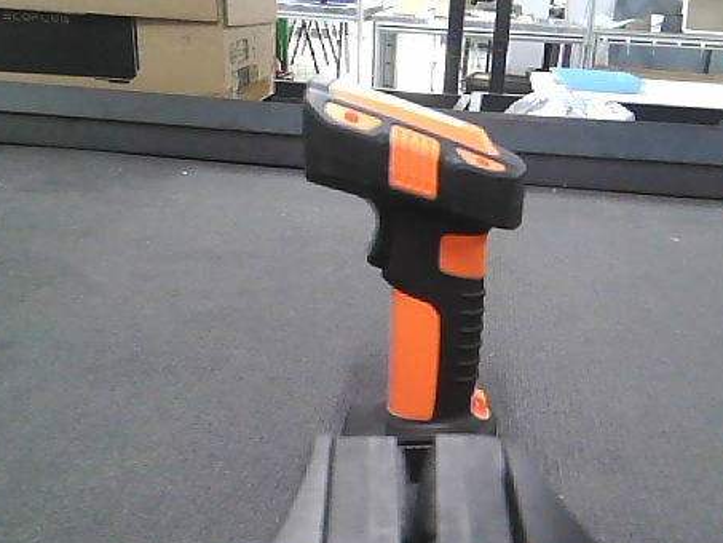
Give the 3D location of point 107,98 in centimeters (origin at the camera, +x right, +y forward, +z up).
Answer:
(-30.9, 99.9, 21.2)

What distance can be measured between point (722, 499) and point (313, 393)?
22.7 centimetres

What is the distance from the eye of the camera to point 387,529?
89mm

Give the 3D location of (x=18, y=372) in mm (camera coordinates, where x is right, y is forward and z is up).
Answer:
(-204, 488, -61)

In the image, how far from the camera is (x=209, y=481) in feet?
1.27

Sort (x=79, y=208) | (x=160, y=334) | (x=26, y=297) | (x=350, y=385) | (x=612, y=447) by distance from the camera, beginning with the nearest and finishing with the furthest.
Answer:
(x=612, y=447) < (x=350, y=385) < (x=160, y=334) < (x=26, y=297) < (x=79, y=208)

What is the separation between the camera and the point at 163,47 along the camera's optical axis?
1.01m

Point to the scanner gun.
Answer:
[423,265]

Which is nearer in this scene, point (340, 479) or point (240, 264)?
point (340, 479)

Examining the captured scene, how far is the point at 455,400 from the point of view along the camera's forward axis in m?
0.38

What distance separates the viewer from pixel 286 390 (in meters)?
0.47

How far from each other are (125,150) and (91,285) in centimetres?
44.8

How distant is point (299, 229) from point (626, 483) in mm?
444

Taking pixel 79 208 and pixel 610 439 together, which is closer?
pixel 610 439

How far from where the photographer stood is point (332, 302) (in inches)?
23.42

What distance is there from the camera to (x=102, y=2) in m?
0.99

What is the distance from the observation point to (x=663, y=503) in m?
0.37

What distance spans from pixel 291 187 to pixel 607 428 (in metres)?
0.54
